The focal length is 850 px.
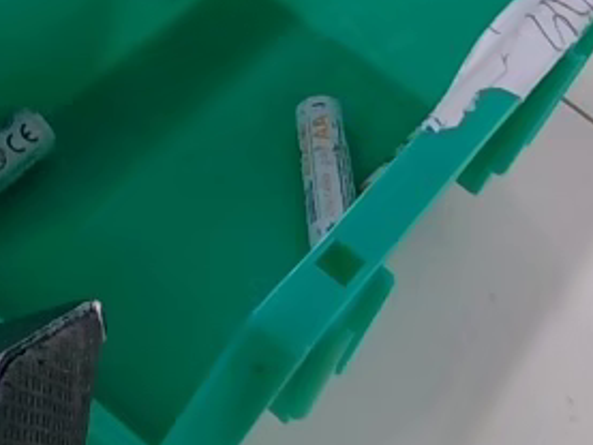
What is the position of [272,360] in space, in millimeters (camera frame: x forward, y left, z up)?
(151, 4, -25)

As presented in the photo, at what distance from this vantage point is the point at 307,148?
0.252 meters

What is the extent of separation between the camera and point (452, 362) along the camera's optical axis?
227mm

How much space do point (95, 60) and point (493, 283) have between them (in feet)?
0.448

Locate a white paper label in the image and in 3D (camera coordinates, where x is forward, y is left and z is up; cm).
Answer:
[538,31], at (20.2, -5.6, 4.5)

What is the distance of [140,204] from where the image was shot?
0.789ft

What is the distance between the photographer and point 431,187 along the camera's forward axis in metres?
0.176

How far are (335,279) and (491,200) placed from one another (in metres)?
0.114

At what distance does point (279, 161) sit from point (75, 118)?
62mm

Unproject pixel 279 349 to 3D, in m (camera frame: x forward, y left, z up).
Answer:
(0.152, 0.003, -0.023)

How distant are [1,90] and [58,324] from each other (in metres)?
0.159

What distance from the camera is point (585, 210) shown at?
26.5cm

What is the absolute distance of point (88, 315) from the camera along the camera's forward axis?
0.097 m

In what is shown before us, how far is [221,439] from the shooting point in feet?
0.479

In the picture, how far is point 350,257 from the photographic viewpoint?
163 millimetres
